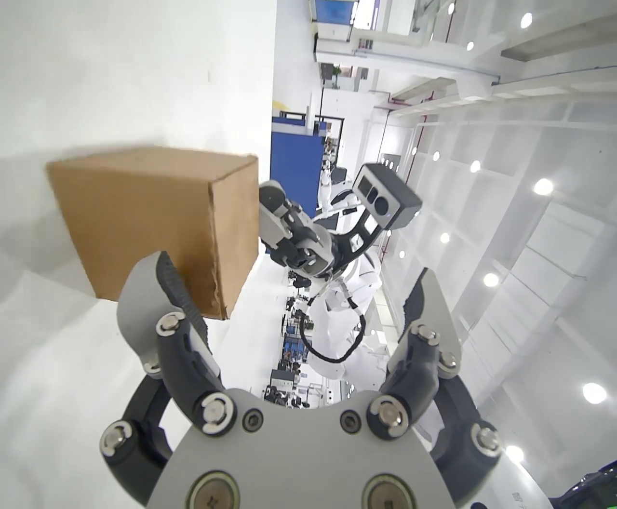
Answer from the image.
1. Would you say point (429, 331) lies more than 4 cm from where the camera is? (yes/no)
Yes.
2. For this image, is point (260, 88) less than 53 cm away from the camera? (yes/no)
Yes.
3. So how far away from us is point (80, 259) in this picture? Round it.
~12 cm.
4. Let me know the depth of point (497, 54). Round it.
~389 cm.
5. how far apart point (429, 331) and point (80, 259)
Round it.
~18 cm.
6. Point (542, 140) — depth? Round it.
~366 cm.
